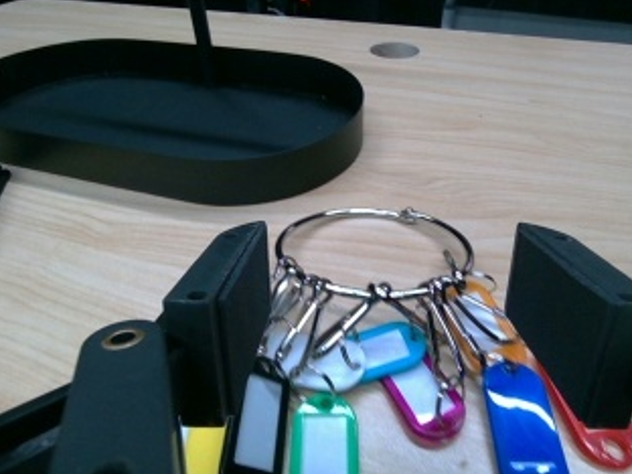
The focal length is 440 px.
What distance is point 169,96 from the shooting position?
36.5 cm

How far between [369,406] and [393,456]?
1.9 centimetres

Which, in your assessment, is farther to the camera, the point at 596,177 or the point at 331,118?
the point at 331,118

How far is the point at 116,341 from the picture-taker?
2.76 inches

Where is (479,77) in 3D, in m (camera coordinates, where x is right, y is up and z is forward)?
(0.143, 0.139, 0.374)

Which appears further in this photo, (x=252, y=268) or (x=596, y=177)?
(x=596, y=177)

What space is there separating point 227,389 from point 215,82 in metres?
0.340

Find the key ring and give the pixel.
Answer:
(347, 290)

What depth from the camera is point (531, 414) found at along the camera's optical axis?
0.142 metres

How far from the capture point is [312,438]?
0.143 m

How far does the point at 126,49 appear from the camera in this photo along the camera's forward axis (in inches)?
15.39

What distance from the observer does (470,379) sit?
160 millimetres

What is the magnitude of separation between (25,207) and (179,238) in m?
0.099

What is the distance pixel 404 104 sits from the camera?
341 mm

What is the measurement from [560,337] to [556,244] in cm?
1.9

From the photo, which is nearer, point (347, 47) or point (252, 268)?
point (252, 268)

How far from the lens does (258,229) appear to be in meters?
0.100

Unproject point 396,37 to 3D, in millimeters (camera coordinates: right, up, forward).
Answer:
(87, 215, 468)
